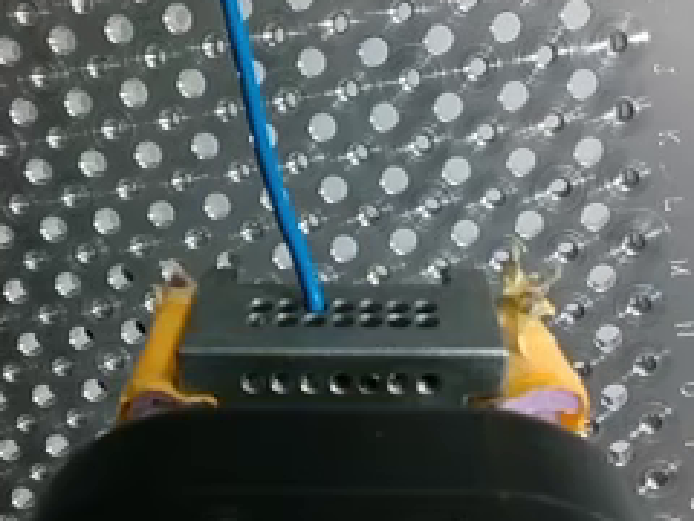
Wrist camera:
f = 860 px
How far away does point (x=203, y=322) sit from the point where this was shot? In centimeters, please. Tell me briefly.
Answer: Seen from the camera, point (x=203, y=322) lies at a depth of 12.2 centimeters.
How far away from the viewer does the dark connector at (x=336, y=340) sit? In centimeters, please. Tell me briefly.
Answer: The distance from the camera to the dark connector at (x=336, y=340) is 11.9 centimeters.
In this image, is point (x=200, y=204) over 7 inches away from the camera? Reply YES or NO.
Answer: YES
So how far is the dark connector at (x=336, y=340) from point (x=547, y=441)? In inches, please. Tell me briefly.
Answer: From the dark connector at (x=336, y=340) to point (x=547, y=441) it is 1.6 inches.
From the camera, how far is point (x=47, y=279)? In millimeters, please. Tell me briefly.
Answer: Measured from the camera, point (x=47, y=279) is 308 millimeters away.
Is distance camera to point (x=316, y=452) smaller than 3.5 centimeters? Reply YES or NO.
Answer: NO
